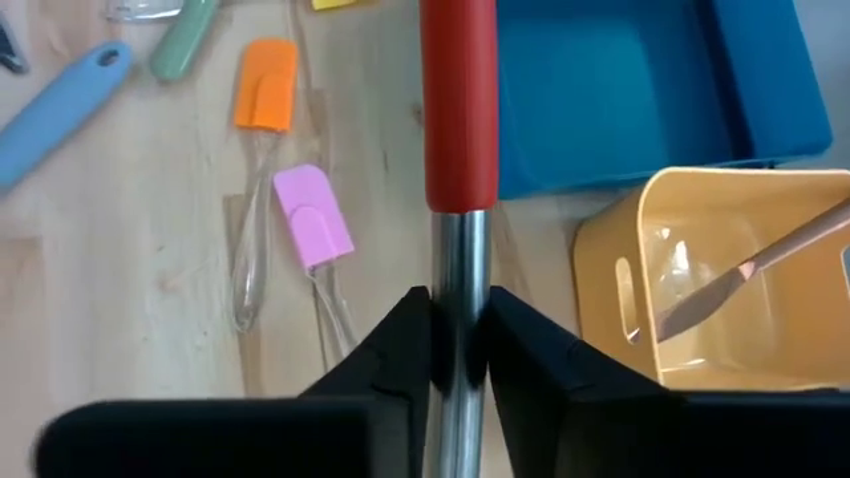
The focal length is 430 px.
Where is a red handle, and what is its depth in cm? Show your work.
Location: (458, 20)
Edges: (424, 107), (497, 105)
Span in the image = sqrt((497 - 424)^2 + (107 - 105)^2) = 73 px
Real span ≈ 1.4 cm
Depth = focal length * real span / span in the image = 430 * 1.4 / 73 = 8.2 cm
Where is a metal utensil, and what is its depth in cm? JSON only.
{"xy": [700, 304], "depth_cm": 28.9}
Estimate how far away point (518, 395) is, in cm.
8.0
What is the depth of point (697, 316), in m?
0.289
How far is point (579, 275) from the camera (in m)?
0.294
